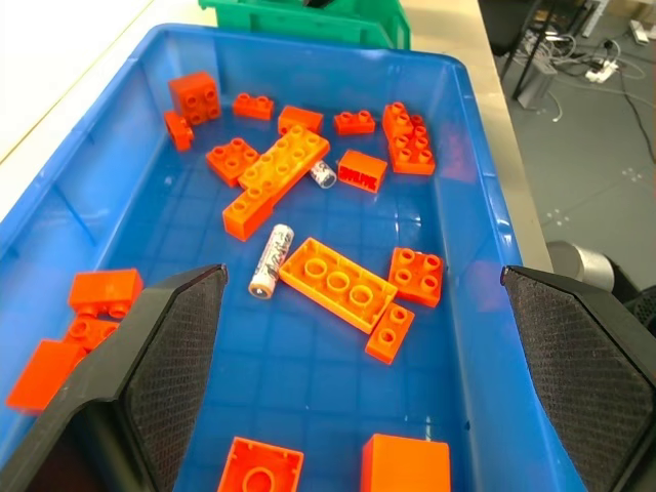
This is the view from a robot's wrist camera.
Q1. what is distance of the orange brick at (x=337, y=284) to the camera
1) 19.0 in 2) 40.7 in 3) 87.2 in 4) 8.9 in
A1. 4) 8.9 in

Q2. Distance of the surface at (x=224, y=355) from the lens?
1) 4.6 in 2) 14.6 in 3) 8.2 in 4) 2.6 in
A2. 3) 8.2 in

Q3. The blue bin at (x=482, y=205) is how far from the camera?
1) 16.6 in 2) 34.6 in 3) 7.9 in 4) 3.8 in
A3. 3) 7.9 in

